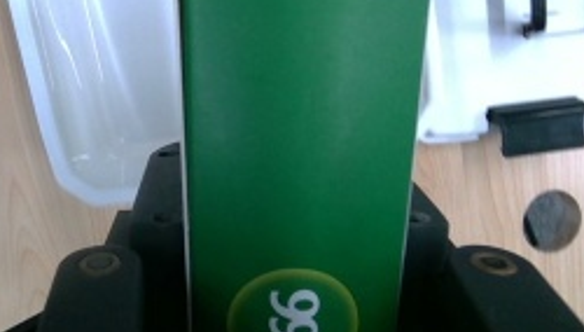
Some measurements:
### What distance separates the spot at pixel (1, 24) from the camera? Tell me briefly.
30 cm or so.

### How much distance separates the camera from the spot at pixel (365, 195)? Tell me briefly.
7 cm, roughly.

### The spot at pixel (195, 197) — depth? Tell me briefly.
Around 7 cm.

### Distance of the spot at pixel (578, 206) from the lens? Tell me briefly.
Approximately 42 cm.

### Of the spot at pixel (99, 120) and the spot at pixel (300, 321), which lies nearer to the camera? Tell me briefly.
Pretty sure it's the spot at pixel (300, 321).

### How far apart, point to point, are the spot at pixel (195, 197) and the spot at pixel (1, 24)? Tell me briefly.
About 30 cm apart.

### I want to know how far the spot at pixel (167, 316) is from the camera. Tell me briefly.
Depth: 8 cm.

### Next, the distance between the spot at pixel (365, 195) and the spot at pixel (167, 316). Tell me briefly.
Around 4 cm.

